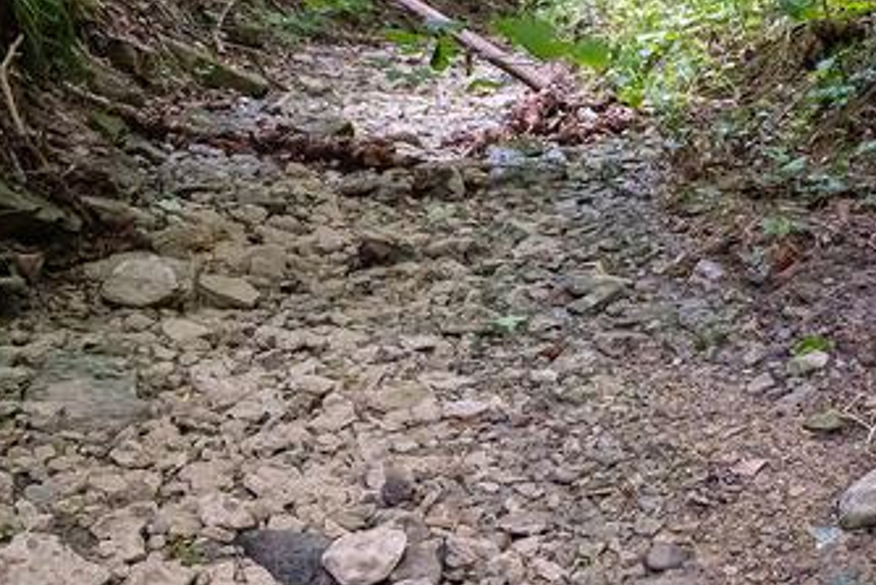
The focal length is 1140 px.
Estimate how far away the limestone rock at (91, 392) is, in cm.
302.0
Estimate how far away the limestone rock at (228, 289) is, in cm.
373.2
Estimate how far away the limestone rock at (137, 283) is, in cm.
370.3
